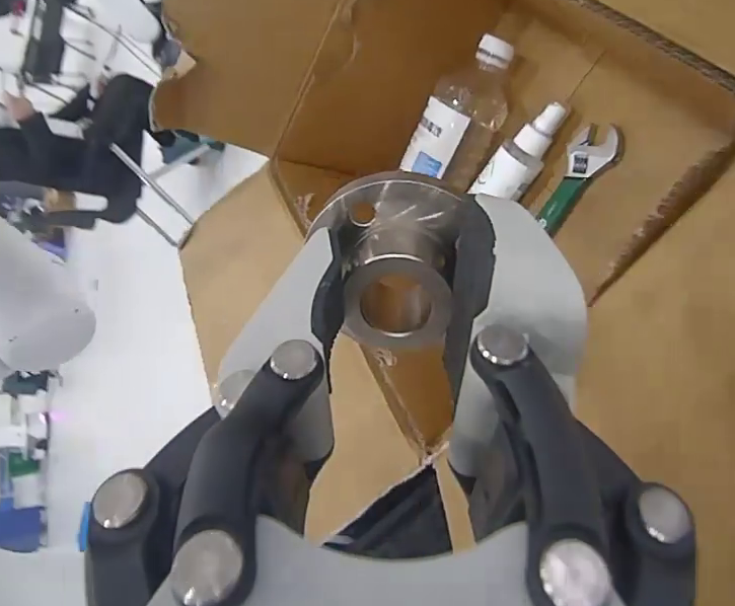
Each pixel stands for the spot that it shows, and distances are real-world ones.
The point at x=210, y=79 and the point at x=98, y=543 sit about 38.0 cm from each other.
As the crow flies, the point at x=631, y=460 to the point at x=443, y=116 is 30.7 cm.
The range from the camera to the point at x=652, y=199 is 31.9 cm.
